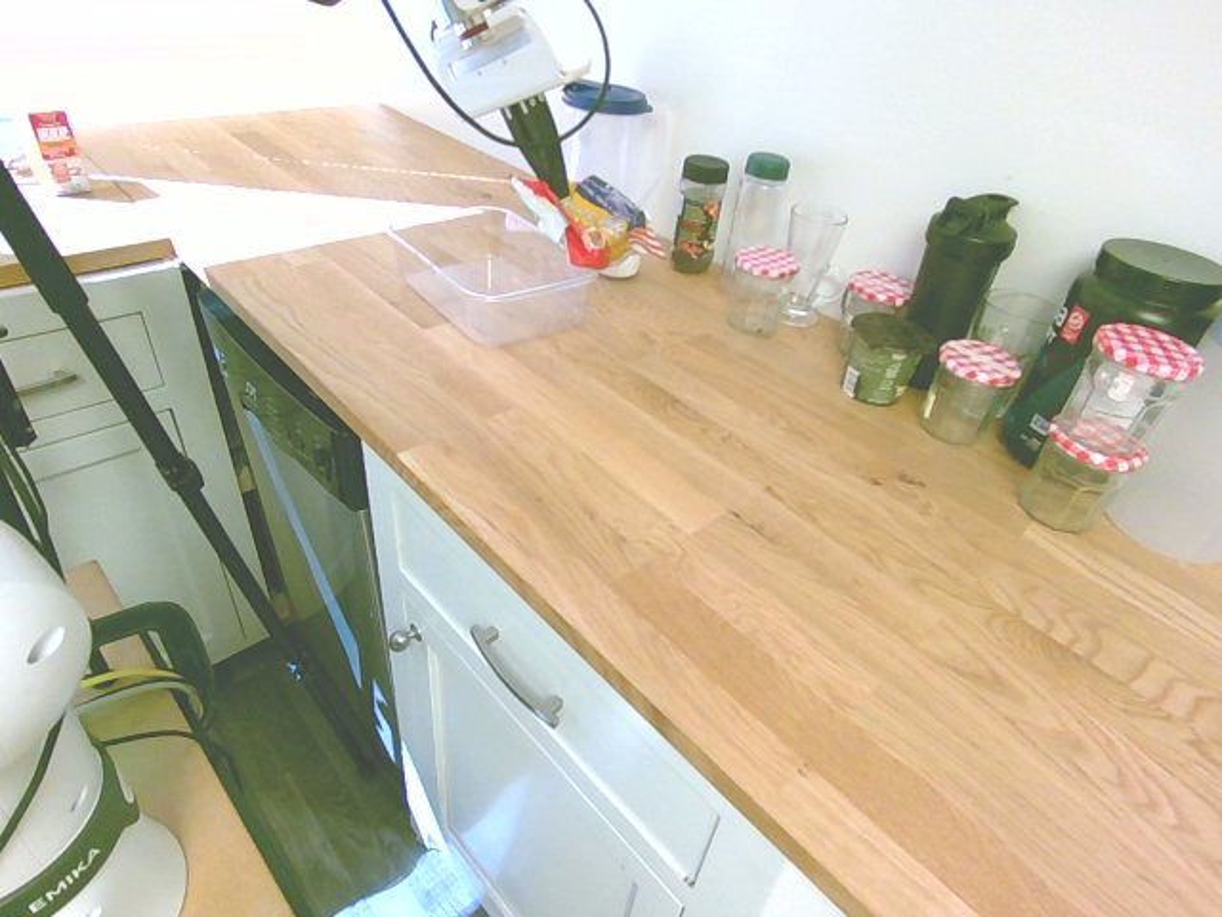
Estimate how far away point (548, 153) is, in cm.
73.9
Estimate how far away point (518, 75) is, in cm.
67.8
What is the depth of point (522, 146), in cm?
74.8
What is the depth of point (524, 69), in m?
0.67
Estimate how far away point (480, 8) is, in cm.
63.7
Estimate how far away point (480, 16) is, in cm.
65.9
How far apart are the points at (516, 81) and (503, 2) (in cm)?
7.1
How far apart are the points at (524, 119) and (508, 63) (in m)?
0.05
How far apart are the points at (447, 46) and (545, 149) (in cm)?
13.5
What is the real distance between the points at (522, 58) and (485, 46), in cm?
5.3
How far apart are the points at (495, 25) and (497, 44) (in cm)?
2.9
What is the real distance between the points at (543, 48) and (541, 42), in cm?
0.5
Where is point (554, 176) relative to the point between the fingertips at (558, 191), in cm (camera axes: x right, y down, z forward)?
-0.3, -0.9, -1.8
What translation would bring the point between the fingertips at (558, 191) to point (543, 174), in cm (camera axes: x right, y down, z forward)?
-1.4, -1.1, -1.8
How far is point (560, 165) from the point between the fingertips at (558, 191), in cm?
2.7
